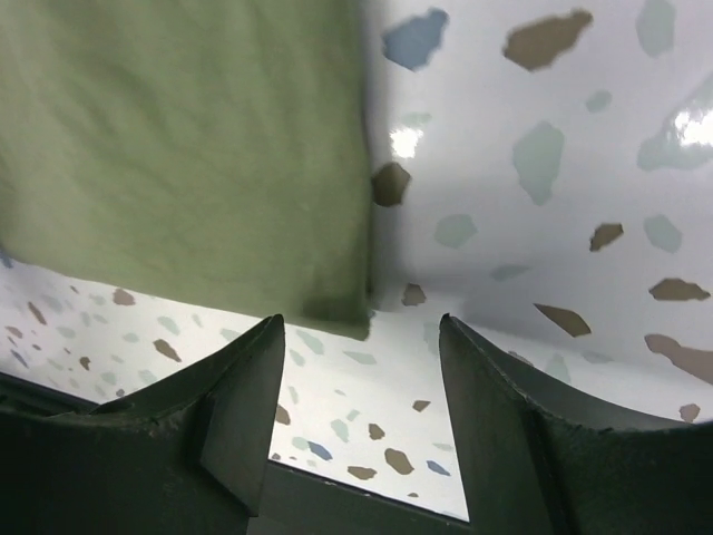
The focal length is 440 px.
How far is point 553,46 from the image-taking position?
4.04 inches

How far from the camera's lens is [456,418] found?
0.124 meters

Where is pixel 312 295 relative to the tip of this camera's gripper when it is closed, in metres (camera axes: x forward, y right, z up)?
(0.013, -0.018, 0.010)

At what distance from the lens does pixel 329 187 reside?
13.7 centimetres

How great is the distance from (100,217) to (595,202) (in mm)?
172

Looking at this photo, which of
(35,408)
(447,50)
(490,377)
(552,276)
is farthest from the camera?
(35,408)

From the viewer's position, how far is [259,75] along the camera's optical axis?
0.407 feet

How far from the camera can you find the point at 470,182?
0.129m

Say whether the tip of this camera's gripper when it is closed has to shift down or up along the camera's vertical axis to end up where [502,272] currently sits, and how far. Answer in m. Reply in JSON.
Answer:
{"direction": "up", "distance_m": 0.019}

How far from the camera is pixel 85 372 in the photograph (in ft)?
1.084

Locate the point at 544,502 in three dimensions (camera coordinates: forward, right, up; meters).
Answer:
(0.065, 0.027, -0.034)

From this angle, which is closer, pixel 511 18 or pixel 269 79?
pixel 511 18

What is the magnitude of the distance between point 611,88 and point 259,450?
12.4 cm

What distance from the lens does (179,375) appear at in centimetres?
9.3

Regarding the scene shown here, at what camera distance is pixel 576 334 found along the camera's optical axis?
140 millimetres

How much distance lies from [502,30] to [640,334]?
95 mm

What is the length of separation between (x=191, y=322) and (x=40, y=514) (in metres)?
0.197

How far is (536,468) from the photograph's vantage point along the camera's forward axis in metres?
0.066

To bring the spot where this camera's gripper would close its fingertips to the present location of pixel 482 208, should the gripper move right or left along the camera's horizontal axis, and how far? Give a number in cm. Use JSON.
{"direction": "right", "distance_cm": 3.7}

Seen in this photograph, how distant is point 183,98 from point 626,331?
0.154 meters

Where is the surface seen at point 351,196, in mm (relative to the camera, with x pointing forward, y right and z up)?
(137, -4, 24)

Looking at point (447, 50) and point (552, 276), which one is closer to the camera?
point (447, 50)

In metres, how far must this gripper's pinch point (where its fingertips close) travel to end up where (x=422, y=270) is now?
0.029

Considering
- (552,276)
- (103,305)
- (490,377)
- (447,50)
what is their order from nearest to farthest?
1. (490,377)
2. (447,50)
3. (552,276)
4. (103,305)

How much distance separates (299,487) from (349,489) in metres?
0.040

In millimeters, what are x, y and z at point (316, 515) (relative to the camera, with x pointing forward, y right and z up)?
(282, -31, -156)
